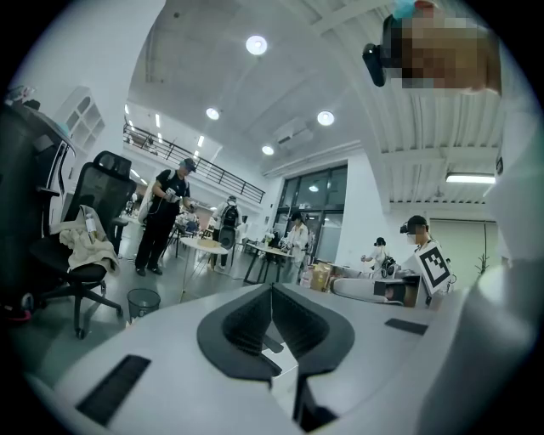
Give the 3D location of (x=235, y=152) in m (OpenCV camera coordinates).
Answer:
(-1.760, -3.165, 5.762)

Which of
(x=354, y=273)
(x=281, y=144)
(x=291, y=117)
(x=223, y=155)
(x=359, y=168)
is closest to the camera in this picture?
(x=354, y=273)

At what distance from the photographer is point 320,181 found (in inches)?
195.82

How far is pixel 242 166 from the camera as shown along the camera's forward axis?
609.5 centimetres

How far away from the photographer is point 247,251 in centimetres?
544.8

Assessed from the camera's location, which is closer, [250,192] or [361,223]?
[361,223]

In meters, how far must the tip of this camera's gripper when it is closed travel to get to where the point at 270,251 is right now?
2.15

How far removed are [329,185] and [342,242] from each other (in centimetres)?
229.5

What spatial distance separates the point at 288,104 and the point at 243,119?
1965 mm

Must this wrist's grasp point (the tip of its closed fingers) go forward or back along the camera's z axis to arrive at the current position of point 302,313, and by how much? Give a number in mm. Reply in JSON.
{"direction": "back", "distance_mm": 40}

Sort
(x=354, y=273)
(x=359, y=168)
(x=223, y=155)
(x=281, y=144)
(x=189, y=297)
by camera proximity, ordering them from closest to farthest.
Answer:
1. (x=189, y=297)
2. (x=354, y=273)
3. (x=359, y=168)
4. (x=281, y=144)
5. (x=223, y=155)

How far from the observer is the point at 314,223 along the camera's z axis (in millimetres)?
4625

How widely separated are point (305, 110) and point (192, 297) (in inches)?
219.46

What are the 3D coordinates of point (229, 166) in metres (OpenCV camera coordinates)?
(-2.044, -2.438, 5.718)

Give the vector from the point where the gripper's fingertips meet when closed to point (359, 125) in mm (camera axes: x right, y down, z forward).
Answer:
(1015, -1119, 1008)

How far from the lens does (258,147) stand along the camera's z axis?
573.6 cm

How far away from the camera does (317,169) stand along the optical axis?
5.02 meters

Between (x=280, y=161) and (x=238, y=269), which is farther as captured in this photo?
(x=280, y=161)

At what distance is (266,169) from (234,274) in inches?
225.33

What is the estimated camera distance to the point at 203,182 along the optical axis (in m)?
4.93

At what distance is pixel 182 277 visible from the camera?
5.188 feet

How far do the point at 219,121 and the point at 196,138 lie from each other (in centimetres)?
130.2

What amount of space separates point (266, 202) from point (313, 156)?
3.17 m

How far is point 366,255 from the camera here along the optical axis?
2.76 metres

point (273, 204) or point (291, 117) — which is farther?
point (273, 204)

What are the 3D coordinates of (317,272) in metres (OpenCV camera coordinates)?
(1.246, 1.517, 3.214)

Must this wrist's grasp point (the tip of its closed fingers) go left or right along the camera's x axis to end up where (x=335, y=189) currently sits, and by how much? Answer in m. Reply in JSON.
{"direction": "right", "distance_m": 2.336}
